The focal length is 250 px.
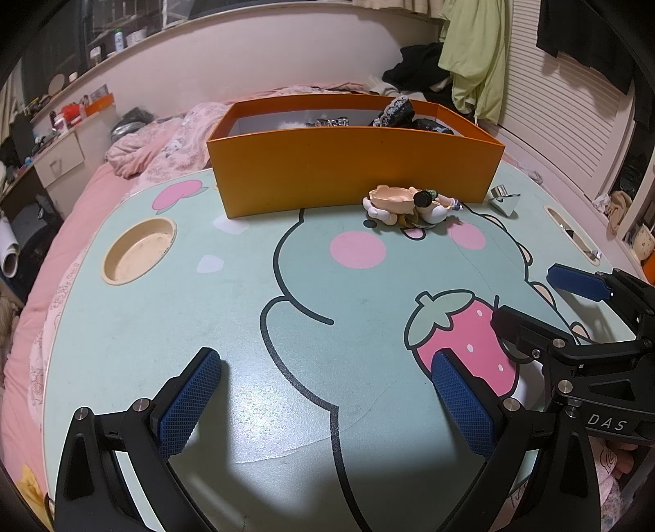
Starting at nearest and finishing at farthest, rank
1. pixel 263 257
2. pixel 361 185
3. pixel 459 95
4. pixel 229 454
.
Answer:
1. pixel 229 454
2. pixel 263 257
3. pixel 361 185
4. pixel 459 95

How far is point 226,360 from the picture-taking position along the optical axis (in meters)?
0.11

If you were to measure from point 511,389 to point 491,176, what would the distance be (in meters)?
0.18

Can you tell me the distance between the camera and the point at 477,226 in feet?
0.60

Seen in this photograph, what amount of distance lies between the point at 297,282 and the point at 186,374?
0.263 feet

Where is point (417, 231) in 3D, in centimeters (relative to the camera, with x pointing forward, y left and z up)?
(17.5, -6.5, 3.5)

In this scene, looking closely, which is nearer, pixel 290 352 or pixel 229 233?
pixel 290 352

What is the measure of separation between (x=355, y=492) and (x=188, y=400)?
0.07m

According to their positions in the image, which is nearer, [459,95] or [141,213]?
[141,213]

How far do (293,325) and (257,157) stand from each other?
0.11 m

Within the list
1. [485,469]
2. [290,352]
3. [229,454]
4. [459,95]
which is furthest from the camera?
[459,95]

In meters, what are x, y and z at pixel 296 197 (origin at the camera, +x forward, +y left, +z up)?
(0.179, 0.024, 0.060)

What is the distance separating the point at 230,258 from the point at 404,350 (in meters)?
0.12

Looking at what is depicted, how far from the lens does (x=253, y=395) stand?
10.2 centimetres

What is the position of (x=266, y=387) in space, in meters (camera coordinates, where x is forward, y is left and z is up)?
(0.105, 0.028, -0.049)

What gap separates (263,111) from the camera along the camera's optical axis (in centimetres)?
21.4

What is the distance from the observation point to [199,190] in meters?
0.21

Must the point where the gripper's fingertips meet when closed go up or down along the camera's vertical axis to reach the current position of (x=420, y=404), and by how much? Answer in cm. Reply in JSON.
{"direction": "down", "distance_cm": 2.2}

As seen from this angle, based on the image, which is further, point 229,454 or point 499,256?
point 499,256

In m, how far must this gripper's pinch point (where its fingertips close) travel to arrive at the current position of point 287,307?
0.03

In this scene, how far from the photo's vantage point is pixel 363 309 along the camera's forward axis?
0.13m

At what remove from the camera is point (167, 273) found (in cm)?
14.7

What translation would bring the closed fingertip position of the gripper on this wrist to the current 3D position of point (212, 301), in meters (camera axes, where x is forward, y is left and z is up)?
(0.003, 0.066, 0.022)

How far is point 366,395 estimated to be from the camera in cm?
10.3

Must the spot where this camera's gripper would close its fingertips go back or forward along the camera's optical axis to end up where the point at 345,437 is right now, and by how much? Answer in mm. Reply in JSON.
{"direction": "back", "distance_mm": 39}

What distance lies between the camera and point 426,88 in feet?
2.96
